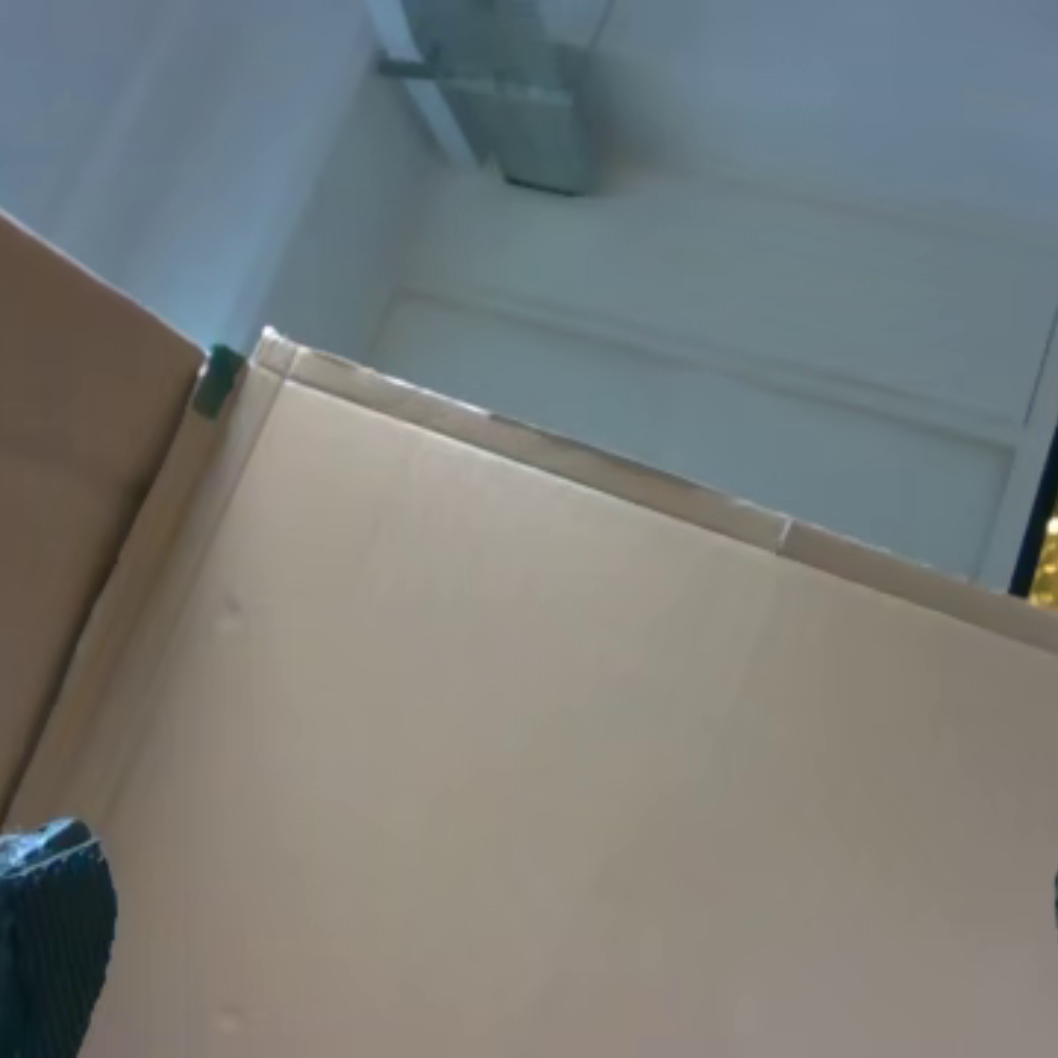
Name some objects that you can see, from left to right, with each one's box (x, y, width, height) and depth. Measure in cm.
brown cardboard panel: [68, 385, 708, 670], 82.6 cm
green clip: [191, 344, 56, 76], 86.8 cm
metal ceiling duct: [370, 0, 227, 197], 256.6 cm

